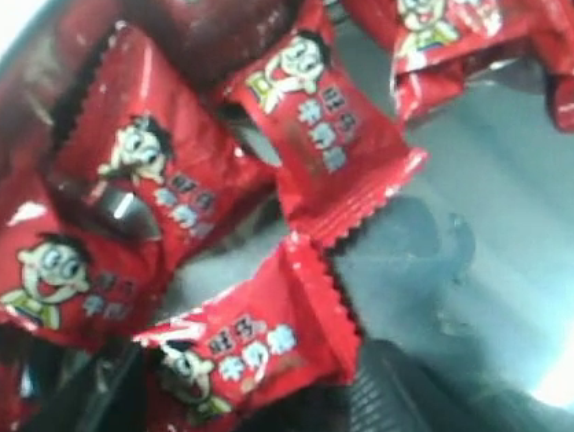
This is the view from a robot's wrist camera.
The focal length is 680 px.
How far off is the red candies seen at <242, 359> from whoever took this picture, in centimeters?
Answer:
Somewhere near 11.7cm.
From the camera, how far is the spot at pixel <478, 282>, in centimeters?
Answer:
I'd estimate 12.5cm.
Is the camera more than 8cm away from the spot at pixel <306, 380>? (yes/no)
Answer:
yes
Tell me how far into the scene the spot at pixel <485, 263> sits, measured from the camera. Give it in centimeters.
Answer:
It's 12.5cm away.
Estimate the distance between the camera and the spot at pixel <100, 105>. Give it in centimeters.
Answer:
I'd estimate 11.3cm.
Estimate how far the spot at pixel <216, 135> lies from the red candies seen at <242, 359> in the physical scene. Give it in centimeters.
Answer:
About 3.9cm, straight-line.
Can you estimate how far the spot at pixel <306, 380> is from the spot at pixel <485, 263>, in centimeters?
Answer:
Around 3.9cm.
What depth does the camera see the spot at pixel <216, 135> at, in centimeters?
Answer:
Roughly 11.7cm from the viewpoint.
